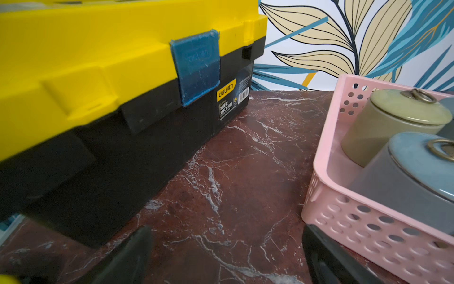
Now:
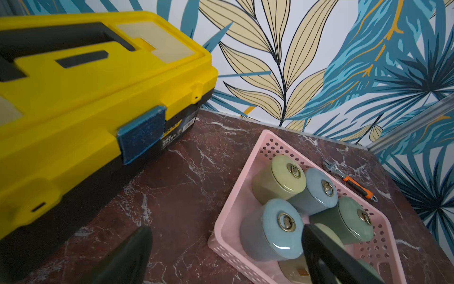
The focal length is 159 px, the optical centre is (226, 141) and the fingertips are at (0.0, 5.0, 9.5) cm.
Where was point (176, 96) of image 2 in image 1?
[228, 25]
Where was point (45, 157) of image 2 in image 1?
[98, 43]
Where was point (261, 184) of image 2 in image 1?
[361, 137]
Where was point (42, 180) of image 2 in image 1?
[96, 69]
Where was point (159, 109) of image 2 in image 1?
[211, 32]
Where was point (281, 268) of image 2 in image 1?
out of view
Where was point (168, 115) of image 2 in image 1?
[221, 49]
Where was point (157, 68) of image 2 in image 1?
out of view
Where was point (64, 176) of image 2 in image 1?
[119, 72]
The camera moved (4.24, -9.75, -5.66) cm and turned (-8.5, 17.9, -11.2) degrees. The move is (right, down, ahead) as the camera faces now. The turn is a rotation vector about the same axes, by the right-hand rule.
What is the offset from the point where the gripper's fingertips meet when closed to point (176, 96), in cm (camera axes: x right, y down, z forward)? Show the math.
Same point in image 1: (228, 25)
Lens distortion: small
With the camera's turn undone = (228, 25) rotated by (8.5, -17.9, 11.2) degrees = (203, -21)
Parallax in y = -21 - 96 = -117 px
Pixels from centre = -21 - 141 = -162 px
Depth = (focal length * move down - pixels from centre * move ahead) / parallax = (159 * (-9.75) - (-162) * (-5.66)) / (-117) = (-1550.25 - 916.92) / (-117) = -2467.17 / (-117) = 21.1 cm
Right of the camera: about -6.6 cm
Down from the camera: about -5.6 cm
Offset = (right, down, depth) - fingertips = (-6.6, -5.6, 21.1) - (0.0, 5.0, 9.5) = (-6.6, -10.6, 11.6) cm
Between the fingers? no
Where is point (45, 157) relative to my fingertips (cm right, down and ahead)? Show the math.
Same point in image 1: (98, 43)
Lens distortion: small
With the camera's turn undone = (98, 43) rotated by (8.5, -17.9, 11.2) degrees = (-10, -94)
Parallax in y = -94 - 157 = -251 px
Pixels from centre = -94 - 141 = -235 px
Depth = (focal length * move down - pixels from centre * move ahead) / parallax = (159 * (-9.75) - (-235) * (-5.66)) / (-251) = (-1550.25 - 1330.1) / (-251) = -2880.35 / (-251) = 11.5 cm
Right of the camera = (x - centre x) * depth / focal length = (45 - 226) * 11.5 / 159 = -13.1 cm
Down from the camera = (y - centre y) * depth / focal length = (157 - 141) * 11.5 / 159 = 1.2 cm
Offset = (right, down, depth) - fingertips = (-13.1, 1.2, 11.5) - (0.0, 5.0, 9.5) = (-13.1, -3.8, 2.0) cm
Between the fingers? no
